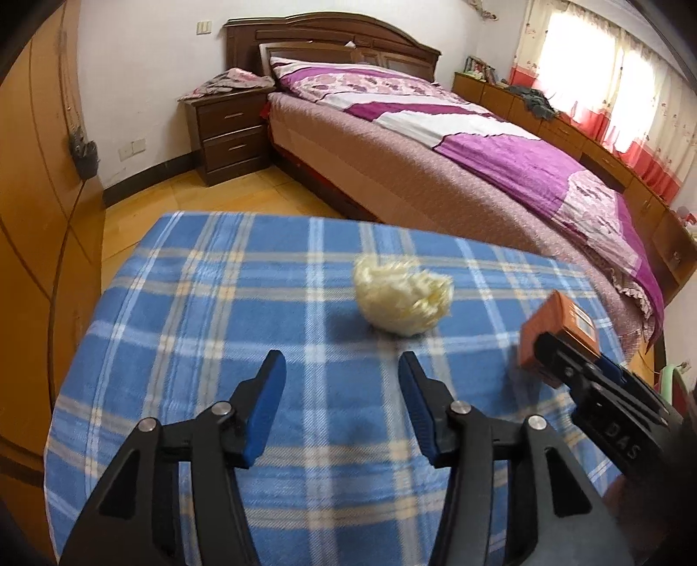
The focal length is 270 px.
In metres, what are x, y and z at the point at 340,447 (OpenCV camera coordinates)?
(-0.003, 0.089, 0.131)

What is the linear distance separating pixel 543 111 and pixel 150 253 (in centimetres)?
319.2

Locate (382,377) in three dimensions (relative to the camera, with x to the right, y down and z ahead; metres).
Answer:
(0.023, 0.057, 0.162)

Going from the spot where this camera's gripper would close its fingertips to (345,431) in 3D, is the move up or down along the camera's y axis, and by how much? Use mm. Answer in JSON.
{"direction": "down", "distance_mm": 47}

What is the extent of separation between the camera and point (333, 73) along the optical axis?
1.209 metres

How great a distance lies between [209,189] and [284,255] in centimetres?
137.1

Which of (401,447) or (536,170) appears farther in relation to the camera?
(536,170)

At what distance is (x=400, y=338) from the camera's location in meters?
0.182

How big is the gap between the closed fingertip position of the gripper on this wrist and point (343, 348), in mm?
42

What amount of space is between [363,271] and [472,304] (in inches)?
4.48

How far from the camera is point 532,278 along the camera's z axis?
0.248 m

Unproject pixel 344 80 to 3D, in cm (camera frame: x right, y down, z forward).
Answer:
(-0.5, -119.6, 120.5)

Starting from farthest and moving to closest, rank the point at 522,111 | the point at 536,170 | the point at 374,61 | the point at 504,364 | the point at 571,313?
the point at 522,111
the point at 374,61
the point at 536,170
the point at 504,364
the point at 571,313

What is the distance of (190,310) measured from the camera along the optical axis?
17.2 centimetres

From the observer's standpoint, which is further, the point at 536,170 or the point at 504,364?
the point at 536,170

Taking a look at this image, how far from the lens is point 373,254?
0.234 metres

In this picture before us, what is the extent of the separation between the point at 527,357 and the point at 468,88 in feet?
11.237

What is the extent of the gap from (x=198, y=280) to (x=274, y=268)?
6.3cm

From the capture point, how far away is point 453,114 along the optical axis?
1.129m

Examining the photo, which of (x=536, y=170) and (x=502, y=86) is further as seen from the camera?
(x=502, y=86)

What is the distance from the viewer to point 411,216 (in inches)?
32.73

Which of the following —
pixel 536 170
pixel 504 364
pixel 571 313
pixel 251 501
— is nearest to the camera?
pixel 251 501

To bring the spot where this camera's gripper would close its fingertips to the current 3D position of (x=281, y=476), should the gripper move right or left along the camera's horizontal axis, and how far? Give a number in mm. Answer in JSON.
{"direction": "left", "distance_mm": 34}

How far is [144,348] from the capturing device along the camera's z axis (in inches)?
5.73

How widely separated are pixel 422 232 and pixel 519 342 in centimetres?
14.8

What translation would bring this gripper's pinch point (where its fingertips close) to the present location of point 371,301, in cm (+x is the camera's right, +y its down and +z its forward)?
(1.6, -2.7, 3.0)

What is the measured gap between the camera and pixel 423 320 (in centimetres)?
16.4
